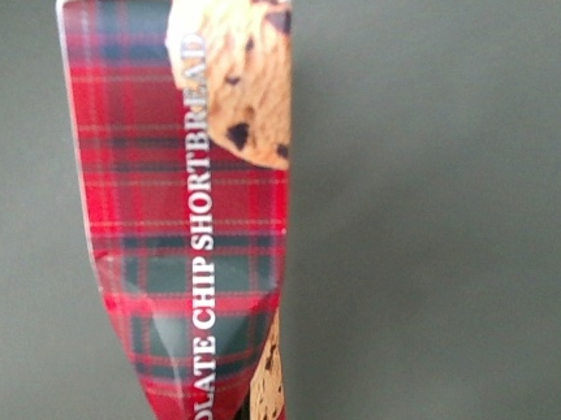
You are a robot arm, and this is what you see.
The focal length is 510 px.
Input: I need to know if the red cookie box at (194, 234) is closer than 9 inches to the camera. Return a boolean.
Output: true
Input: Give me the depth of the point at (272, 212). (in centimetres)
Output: Its depth is about 10.1 centimetres.
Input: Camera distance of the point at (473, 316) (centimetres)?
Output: That's 26.0 centimetres.
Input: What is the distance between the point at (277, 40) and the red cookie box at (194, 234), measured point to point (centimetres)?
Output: Looks like 4.0 centimetres.
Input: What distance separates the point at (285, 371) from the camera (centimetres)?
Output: It's 26.7 centimetres away.
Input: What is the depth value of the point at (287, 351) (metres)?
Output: That's 0.266 metres.
